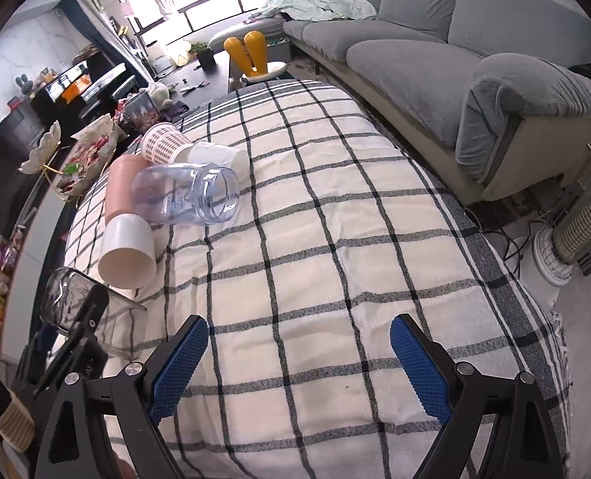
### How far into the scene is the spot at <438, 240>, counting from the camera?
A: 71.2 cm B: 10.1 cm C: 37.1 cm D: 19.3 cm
D

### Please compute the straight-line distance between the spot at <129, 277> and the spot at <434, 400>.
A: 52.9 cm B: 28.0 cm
B

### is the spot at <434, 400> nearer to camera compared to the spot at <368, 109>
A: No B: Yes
B

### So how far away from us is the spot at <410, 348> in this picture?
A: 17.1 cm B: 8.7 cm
B

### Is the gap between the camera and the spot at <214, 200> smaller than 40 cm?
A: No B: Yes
B

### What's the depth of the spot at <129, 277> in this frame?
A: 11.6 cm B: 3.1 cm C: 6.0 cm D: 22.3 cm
D

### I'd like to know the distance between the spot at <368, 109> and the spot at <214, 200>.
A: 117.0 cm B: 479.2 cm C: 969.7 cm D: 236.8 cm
A

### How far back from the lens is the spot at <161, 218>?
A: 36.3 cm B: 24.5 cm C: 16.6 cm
B

